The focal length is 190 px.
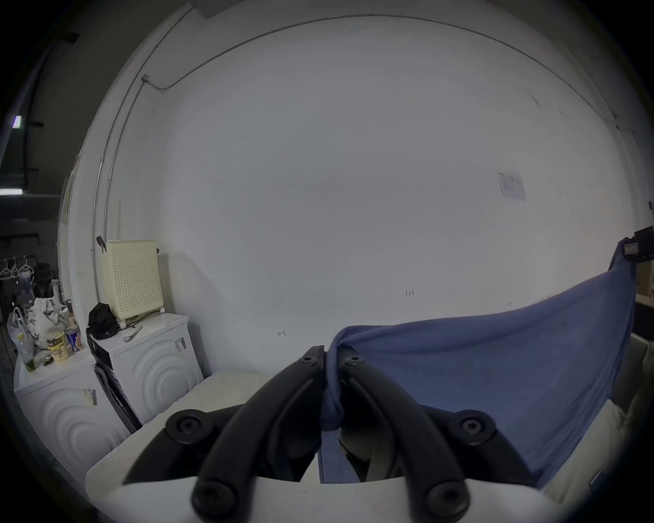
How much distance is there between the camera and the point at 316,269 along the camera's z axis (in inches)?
35.52

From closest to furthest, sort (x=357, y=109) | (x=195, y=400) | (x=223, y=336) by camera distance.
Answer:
(x=195, y=400), (x=357, y=109), (x=223, y=336)

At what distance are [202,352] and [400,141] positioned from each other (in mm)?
1765

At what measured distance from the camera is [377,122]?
2.597 ft

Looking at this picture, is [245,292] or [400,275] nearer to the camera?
[400,275]

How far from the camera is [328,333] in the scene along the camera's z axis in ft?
2.989

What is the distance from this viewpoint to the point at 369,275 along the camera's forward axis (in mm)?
860

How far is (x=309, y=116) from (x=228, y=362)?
1550mm

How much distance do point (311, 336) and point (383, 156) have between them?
3.097 feet

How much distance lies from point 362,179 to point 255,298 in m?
0.803

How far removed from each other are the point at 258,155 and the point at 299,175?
0.943 feet

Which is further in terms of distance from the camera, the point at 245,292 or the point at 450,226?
the point at 245,292

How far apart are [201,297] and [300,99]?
4.381 ft

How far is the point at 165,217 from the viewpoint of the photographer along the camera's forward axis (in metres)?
1.080

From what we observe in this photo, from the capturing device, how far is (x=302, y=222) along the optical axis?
0.900 metres

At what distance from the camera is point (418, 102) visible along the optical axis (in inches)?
28.78

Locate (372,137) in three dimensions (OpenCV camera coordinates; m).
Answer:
(0.218, -0.607, 0.806)

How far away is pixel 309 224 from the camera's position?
0.894 m

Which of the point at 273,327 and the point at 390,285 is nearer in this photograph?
the point at 390,285

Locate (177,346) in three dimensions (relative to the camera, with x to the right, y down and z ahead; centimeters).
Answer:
(-85.3, 48.4, 82.3)

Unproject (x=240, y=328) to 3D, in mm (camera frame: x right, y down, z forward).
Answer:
(-497, 383, 1008)

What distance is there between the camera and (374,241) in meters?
0.847

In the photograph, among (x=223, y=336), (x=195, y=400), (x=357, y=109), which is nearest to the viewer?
(x=195, y=400)
